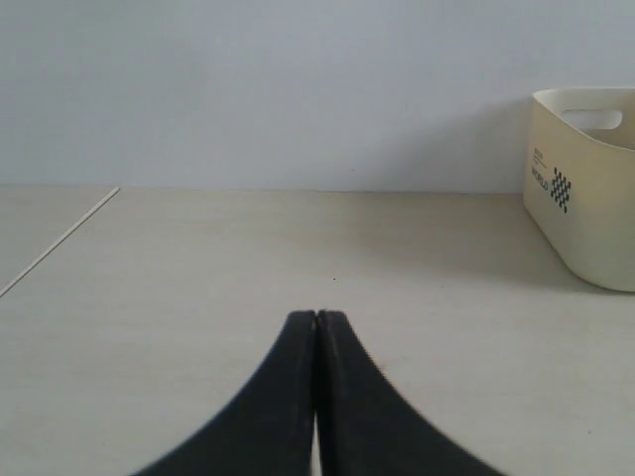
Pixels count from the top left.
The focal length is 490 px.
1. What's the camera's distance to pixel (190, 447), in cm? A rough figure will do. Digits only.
6
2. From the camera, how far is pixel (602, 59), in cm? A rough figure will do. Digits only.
56
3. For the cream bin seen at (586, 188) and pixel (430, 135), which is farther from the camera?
pixel (430, 135)
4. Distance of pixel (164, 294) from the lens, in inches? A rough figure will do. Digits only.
20
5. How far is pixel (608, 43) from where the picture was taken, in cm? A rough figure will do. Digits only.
55
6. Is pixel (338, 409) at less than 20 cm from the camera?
Yes
